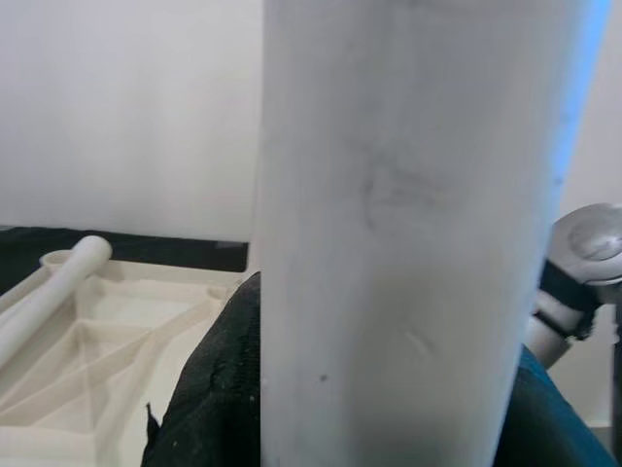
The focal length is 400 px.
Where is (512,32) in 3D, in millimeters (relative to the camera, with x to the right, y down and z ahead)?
(24, -24, 48)

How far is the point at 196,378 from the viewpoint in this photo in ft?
0.206

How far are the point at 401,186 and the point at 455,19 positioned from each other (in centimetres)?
2.1

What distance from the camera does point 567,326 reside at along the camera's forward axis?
26.1 centimetres

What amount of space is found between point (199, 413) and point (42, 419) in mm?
407

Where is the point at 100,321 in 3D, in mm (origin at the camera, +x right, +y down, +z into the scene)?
(-263, 111, 487)

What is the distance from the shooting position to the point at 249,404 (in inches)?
2.40

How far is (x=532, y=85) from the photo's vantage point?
0.165ft

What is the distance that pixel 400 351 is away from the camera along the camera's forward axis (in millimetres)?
58

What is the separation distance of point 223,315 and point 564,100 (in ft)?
0.218

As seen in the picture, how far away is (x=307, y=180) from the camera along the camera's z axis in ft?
0.190

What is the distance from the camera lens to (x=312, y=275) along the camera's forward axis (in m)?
0.059

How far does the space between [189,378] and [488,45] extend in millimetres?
64

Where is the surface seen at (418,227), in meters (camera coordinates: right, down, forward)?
(0.014, -0.001, 0.054)

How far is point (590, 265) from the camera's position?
0.248m

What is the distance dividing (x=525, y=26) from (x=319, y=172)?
0.103ft

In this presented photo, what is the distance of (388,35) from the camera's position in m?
0.049
